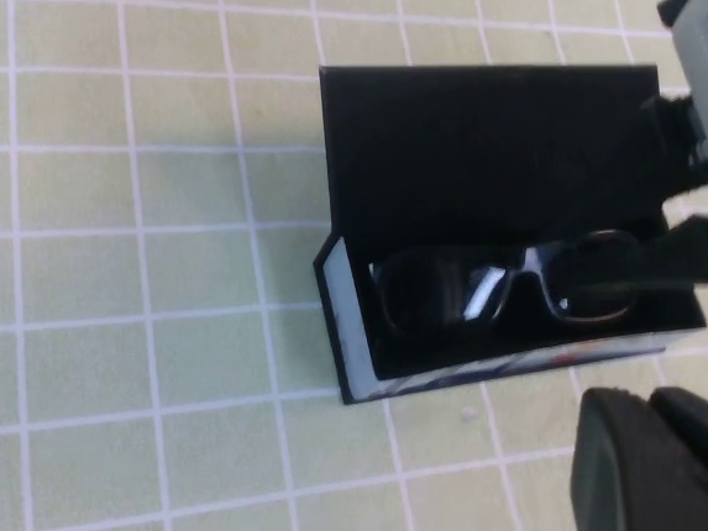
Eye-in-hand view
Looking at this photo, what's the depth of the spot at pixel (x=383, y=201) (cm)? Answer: 30.7cm
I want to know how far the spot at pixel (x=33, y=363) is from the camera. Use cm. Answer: 29.3cm
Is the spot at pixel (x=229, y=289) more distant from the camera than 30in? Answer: nope
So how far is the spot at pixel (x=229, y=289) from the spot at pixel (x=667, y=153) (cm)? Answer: 18.2cm
